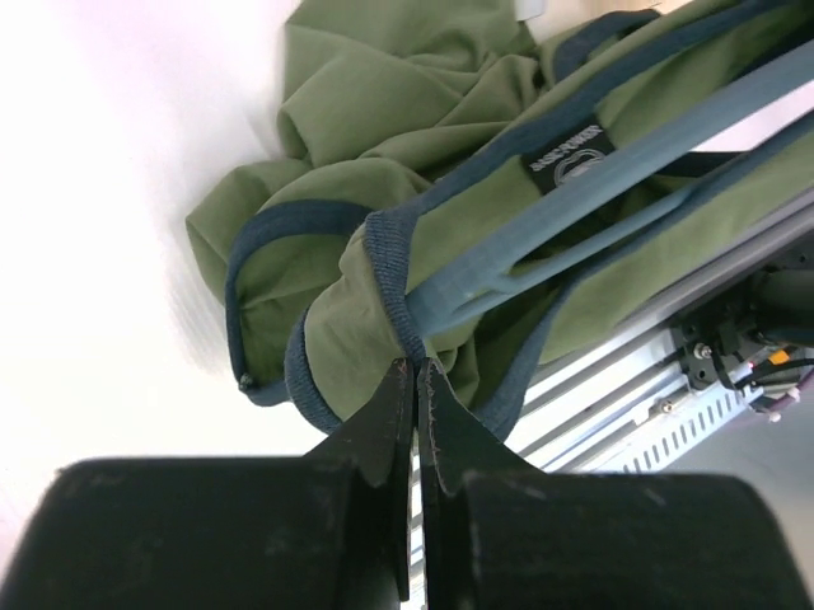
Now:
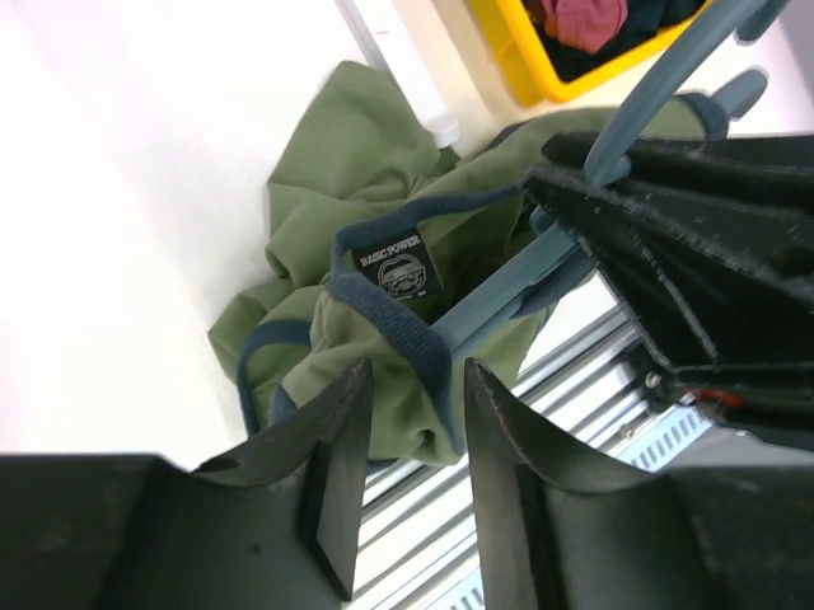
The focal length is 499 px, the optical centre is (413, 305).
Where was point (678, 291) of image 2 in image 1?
moved
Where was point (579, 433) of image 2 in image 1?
[613, 403]
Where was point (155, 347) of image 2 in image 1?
[107, 230]
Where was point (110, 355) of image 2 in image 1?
[38, 231]
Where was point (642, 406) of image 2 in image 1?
[682, 380]
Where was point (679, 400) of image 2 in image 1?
[725, 377]
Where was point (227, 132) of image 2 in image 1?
out of view
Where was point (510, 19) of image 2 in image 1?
out of view
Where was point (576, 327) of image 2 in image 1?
hidden
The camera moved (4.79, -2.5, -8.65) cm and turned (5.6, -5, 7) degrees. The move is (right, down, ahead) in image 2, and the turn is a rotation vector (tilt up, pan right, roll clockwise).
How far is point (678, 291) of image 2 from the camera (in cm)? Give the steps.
Match in image 1: it moved, so can't triangulate
Depth by eye ≈ 13.7 cm
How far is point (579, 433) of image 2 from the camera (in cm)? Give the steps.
Match in image 1: (613, 403)
Lens distortion: small
Corrected for the turn = (613, 403) rotated by (-5.6, 5, -7) degrees = (685, 430)
Parallax in x = 685 − 579 = 106 px
Pixels from centre = 685 − 413 = 272 px
Depth = (focal length × move right − pixels from centre × move ahead) / parallax = (499 × 4.79 − 272 × (-8.65)) / 106 = (2390.21 − (-2352.8)) / 106 = 4743.01 / 106 = 44.7 cm
